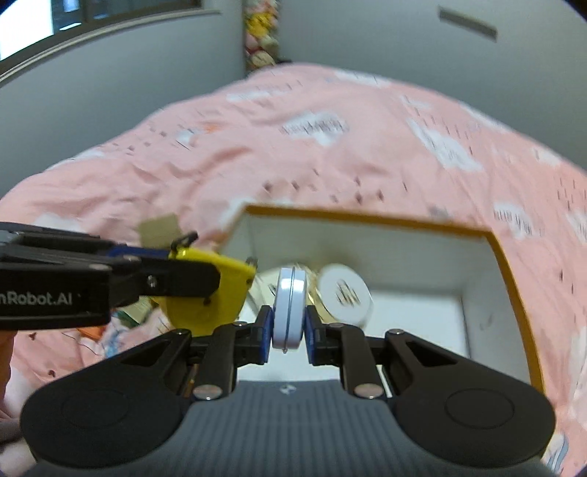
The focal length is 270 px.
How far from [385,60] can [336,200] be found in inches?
71.95

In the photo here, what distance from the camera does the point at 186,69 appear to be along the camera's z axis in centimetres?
142.4

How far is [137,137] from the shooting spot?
589 millimetres

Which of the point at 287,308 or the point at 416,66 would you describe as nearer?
the point at 287,308

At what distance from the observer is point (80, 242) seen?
0.12m

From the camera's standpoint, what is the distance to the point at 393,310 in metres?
0.32

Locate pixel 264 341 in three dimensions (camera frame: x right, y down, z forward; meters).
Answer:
(-0.009, 0.035, 0.096)

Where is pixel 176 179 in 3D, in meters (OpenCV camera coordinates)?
(-0.202, -0.120, 0.446)

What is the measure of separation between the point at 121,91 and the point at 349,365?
5.433 feet

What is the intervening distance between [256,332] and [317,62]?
224.8 cm

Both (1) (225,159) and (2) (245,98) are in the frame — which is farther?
(2) (245,98)

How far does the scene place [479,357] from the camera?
0.23 m

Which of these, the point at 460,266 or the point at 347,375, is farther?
the point at 460,266

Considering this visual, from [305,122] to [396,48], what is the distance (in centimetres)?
154.5

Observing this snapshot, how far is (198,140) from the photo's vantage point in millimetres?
514

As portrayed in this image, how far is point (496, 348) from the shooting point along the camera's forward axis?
0.20 metres

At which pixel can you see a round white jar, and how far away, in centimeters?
[345, 293], 29.9 centimeters

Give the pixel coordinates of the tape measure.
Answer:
(227, 297)

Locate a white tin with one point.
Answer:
(289, 311)

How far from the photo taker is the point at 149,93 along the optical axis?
1275mm

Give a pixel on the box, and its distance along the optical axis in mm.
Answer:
(366, 218), 286 mm
